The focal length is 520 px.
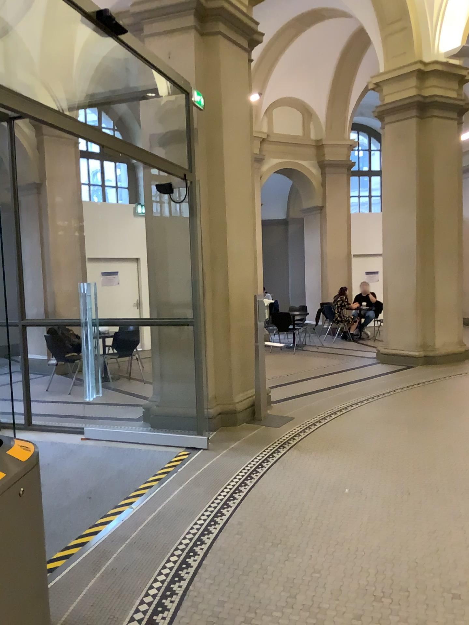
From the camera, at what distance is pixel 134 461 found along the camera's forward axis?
436 centimetres

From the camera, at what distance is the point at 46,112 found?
2.81 m

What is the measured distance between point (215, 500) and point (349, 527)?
0.93 metres

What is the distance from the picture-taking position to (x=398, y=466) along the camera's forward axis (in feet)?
13.3

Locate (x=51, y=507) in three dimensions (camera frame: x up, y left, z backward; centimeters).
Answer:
(-134, 125, -352)

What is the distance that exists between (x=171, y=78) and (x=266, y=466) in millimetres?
3364

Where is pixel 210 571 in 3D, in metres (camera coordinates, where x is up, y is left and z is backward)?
(-1.37, 0.13, -2.73)

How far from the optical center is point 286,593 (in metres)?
2.54

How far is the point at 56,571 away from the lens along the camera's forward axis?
276 centimetres

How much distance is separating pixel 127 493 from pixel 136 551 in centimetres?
84

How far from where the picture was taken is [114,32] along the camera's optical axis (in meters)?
3.48

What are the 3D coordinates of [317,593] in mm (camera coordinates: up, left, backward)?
(-1374, -399, -2523)

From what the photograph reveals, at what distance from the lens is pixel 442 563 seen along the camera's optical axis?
2719 mm

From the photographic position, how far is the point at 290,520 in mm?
3248

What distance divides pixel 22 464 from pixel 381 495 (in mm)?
2652

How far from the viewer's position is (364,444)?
4574 millimetres
